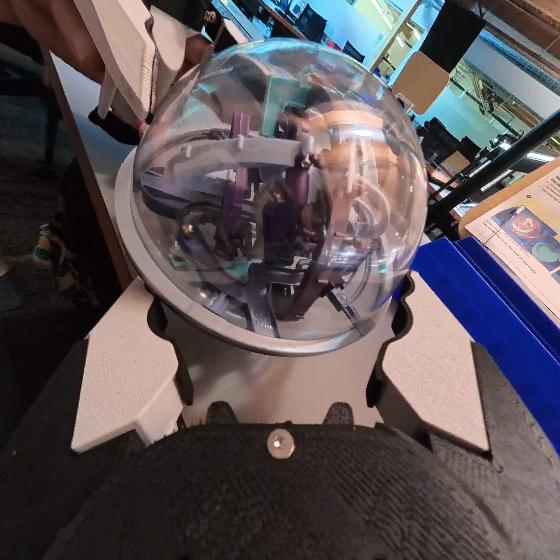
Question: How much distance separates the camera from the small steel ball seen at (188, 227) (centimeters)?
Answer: 9.2 cm

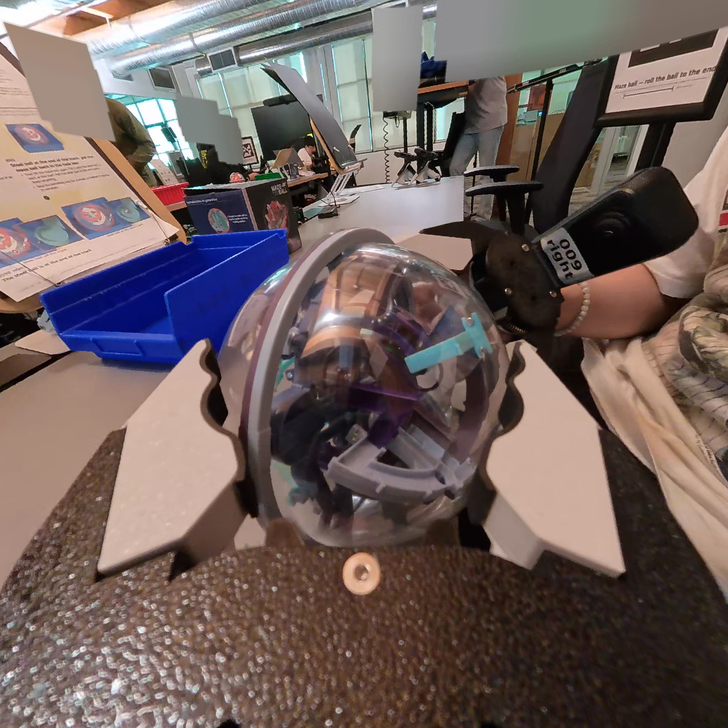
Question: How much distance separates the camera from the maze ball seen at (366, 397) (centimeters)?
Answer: 11.8 cm

